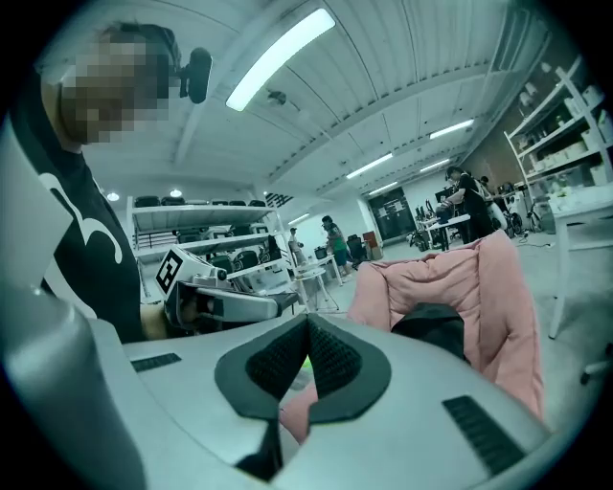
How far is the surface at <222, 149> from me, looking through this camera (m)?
1.901
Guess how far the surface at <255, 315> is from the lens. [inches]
5.8
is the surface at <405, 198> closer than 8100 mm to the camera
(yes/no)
Yes.
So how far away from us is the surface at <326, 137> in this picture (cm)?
226.9
